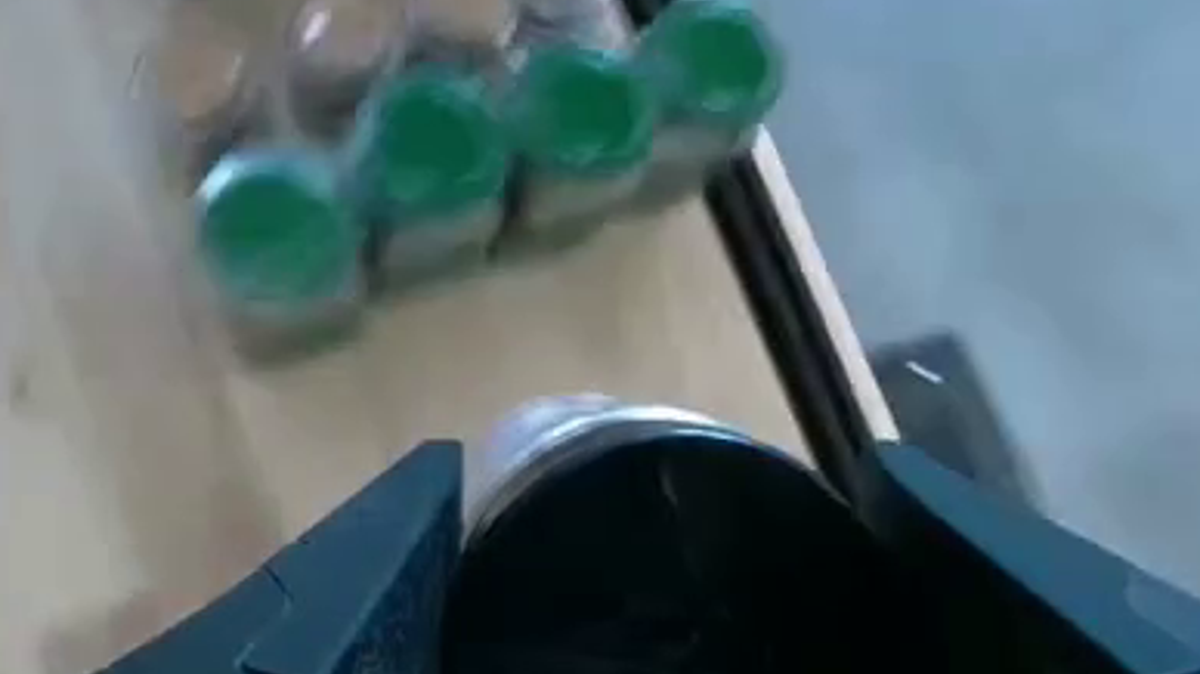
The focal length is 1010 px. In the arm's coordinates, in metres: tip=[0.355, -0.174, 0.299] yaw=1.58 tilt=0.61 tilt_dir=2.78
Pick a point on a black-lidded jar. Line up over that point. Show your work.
Black-lidded jar: at (666, 626)
Spot straight below the gripper: (666, 481)
Gap right in the picture ≈ -0.006 m
Gap up in the picture ≈ -0.013 m
Picture right, in the arm's axes = (cos(yaw), sin(yaw)) = (cos(1.58), sin(1.58)) = (-0.009, 1.000)
Picture up, in the arm's axes = (-sin(yaw), cos(yaw)) = (-1.000, -0.009)
Move = gap right × picture right + gap up × picture up = -0.006 × (-0.009, 1.000) + (-0.013) × (-1.000, -0.009) = (0.013, -0.006) m
Goal = tip + move = (0.355, -0.174) + (0.013, -0.006) = (0.368, -0.180) m
Length of the move = √(0.013² + (-0.006)²) = 0.014 m
Already lined up (within 0.02 m)? 0.014 < 0.02, so yes
